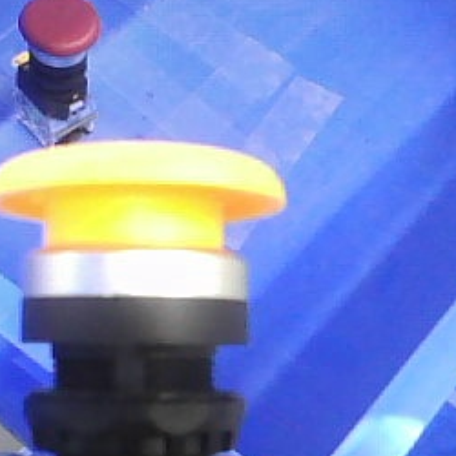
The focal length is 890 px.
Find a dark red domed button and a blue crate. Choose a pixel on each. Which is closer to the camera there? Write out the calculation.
Dark red domed button: at (61, 20), depth ≈ 42.3 cm
Blue crate: at (445, 108), depth ≈ 51.6 cm
Comparison: 42.3 < 51.6
Answer: dark red domed button
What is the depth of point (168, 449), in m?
0.094
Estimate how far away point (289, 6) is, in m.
0.545
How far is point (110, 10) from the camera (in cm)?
53.3
